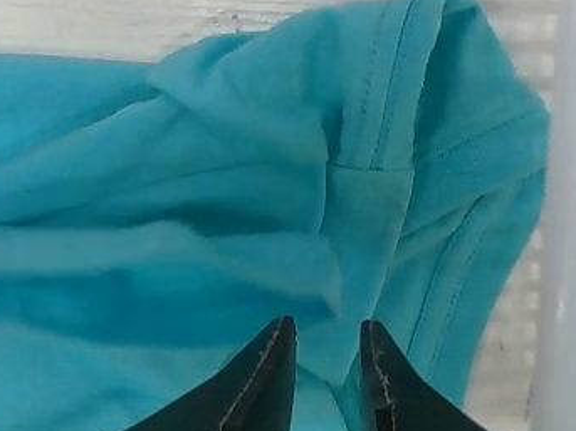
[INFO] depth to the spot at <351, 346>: 19.5 centimetres.
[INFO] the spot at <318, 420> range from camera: 21.3 centimetres.
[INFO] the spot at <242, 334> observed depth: 20.1 centimetres.
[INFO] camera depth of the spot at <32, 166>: 19.3 centimetres.
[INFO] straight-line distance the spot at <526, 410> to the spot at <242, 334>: 10.1 centimetres.
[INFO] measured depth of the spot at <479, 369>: 21.2 centimetres.
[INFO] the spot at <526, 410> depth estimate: 21.5 centimetres.
